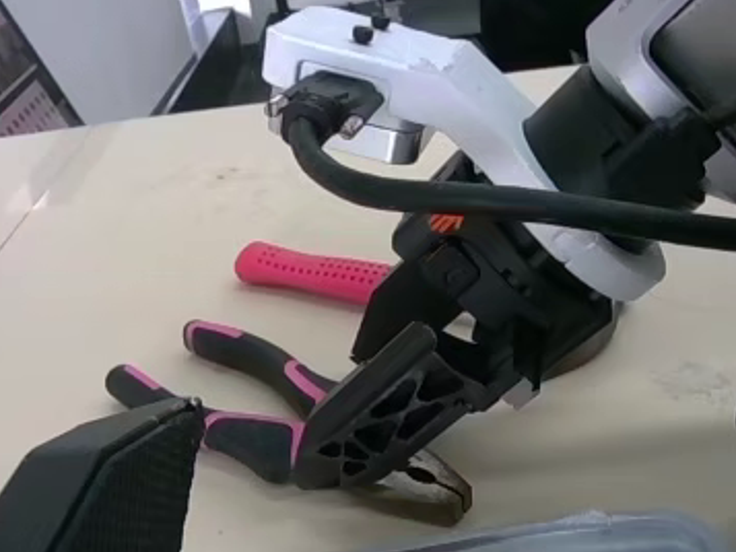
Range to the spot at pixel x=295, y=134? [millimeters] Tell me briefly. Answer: 169 mm.
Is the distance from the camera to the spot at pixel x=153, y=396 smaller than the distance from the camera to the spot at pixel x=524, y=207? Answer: no
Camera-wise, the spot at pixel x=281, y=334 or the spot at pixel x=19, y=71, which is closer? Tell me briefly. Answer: The spot at pixel x=281, y=334.
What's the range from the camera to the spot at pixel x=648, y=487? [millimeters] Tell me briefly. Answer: Looks like 245 mm.
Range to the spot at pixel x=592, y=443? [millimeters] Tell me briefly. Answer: About 265 mm.
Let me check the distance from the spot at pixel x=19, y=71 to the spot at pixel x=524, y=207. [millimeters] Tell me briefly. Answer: Somewhere around 1009 mm.
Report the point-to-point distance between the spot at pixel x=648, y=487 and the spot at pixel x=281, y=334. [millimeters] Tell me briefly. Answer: ~172 mm
